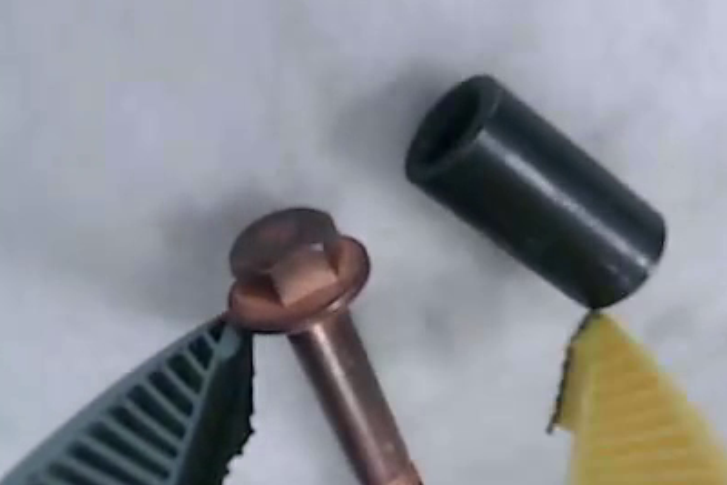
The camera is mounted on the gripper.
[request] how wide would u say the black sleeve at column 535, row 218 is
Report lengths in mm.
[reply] About 18mm, judging by the image.
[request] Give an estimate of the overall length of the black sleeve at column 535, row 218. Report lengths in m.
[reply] Around 0.040m long.
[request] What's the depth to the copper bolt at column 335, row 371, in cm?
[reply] About 11.9cm from the camera.
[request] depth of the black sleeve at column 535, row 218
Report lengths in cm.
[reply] About 11.5cm from the camera.
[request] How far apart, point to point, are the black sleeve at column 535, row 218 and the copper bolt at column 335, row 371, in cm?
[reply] That's roughly 3.6cm.
